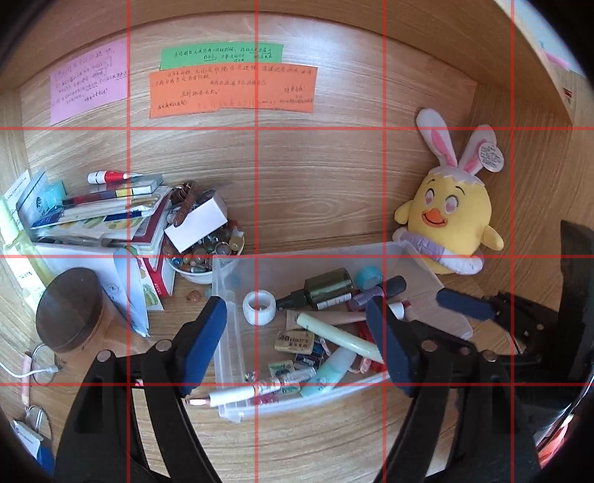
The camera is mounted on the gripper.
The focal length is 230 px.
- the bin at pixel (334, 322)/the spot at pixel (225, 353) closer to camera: the spot at pixel (225, 353)
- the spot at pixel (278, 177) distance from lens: 12.5 in
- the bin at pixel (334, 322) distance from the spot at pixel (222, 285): 5.2 in
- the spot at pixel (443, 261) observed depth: 11.0 in
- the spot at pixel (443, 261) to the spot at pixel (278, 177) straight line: 10.6 in
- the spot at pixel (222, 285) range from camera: 9.1 in
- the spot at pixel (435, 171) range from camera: 12.5 in
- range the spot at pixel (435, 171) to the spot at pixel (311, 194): 8.4 in
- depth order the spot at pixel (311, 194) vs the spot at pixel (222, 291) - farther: the spot at pixel (311, 194)
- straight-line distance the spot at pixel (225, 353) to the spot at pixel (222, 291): 2.7 in
